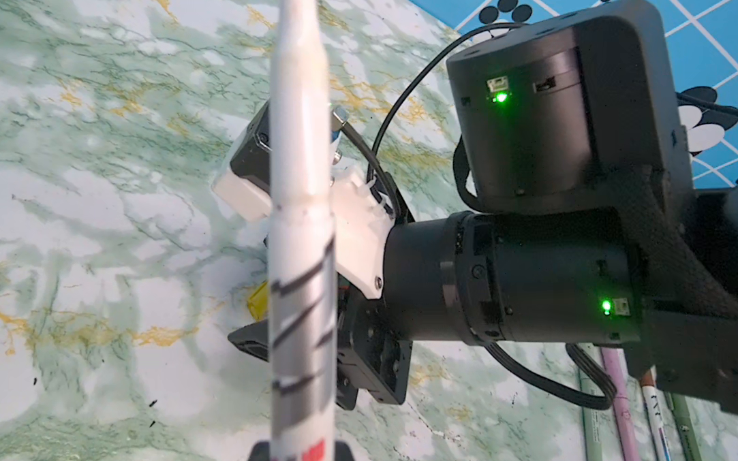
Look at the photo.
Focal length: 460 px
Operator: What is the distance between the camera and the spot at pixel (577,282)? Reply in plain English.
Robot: Looks like 186 mm.
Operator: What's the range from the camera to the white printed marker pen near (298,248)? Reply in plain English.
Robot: I'd estimate 59 mm.
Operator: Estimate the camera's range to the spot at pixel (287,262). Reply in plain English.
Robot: Maybe 59 mm.
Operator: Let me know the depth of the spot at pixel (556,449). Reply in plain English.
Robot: 410 mm or so.
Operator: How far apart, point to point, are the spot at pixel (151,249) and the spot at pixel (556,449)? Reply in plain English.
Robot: 351 mm
